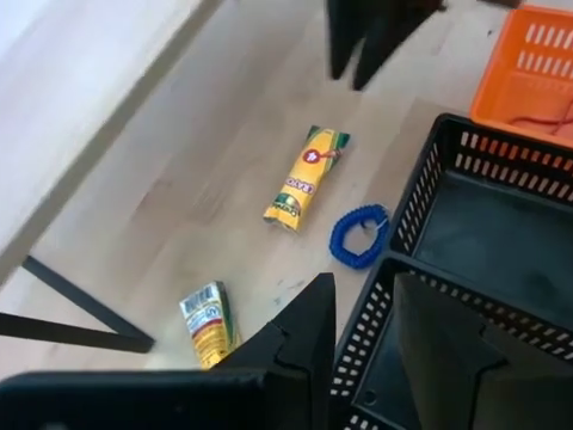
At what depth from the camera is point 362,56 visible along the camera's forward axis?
10.23 inches

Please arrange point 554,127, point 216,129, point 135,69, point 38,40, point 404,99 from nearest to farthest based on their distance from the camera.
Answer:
1. point 135,69
2. point 38,40
3. point 554,127
4. point 404,99
5. point 216,129

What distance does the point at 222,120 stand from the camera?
0.39 meters

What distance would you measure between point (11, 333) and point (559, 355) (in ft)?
1.01

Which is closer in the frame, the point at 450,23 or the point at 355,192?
the point at 355,192

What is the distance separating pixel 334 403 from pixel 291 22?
1.213 feet

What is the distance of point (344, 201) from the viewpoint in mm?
316

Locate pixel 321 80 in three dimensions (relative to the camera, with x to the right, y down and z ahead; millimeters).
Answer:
(35, -129, 372)

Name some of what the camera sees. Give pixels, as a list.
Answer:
- blue coiled band [359, 233]

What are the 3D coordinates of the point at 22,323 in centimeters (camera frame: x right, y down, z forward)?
(-13.5, 5.5, 21.1)

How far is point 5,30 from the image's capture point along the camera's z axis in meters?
0.27

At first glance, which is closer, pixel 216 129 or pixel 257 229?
pixel 257 229

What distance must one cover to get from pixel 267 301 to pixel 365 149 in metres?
0.15

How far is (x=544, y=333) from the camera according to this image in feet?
0.68

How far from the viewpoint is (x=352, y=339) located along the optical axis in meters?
0.23

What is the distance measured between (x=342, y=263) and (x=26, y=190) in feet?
0.66

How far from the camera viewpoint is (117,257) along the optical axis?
35.6 centimetres

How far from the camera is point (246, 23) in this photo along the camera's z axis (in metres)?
0.43
